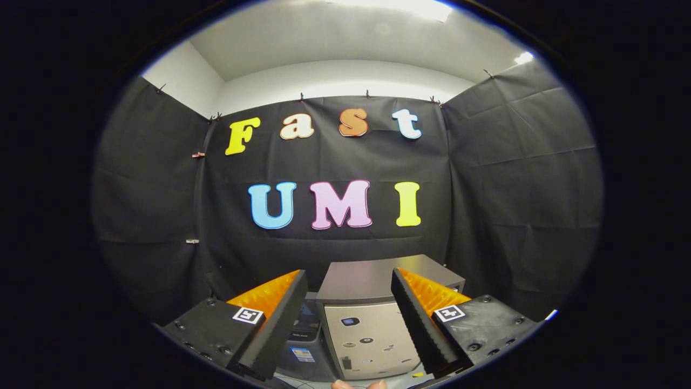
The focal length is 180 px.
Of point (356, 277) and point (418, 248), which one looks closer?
point (356, 277)

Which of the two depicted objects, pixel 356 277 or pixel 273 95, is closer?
pixel 356 277

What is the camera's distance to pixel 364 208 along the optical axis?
103.2 centimetres

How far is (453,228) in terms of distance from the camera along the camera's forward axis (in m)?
1.050

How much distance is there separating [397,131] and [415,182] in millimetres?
435

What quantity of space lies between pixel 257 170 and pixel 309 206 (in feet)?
1.491

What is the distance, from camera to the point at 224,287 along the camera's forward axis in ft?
3.079

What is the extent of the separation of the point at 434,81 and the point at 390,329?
2128mm

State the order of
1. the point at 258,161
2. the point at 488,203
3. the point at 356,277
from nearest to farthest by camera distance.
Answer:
1. the point at 356,277
2. the point at 488,203
3. the point at 258,161

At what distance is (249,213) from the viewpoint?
39.51 inches

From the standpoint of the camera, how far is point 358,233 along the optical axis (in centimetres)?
101.4

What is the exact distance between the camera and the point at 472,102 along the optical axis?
0.806 m

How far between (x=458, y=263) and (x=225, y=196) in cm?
167.7

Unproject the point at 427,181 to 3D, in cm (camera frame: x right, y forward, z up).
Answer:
(50.0, 107.3, 15.2)

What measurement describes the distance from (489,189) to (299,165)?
116.0 centimetres

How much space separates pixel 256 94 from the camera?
1.157 meters

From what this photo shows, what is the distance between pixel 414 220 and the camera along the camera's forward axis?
1.042 metres

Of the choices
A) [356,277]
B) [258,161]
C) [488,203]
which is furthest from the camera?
[258,161]

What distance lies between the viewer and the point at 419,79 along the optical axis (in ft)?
4.033

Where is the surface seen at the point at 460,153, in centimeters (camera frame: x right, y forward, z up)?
(76.7, 102.1, 38.2)

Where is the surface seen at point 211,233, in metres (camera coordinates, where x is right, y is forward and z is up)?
(-1.012, 0.976, -0.263)

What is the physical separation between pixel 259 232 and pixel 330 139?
0.807m

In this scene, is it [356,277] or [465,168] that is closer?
[356,277]
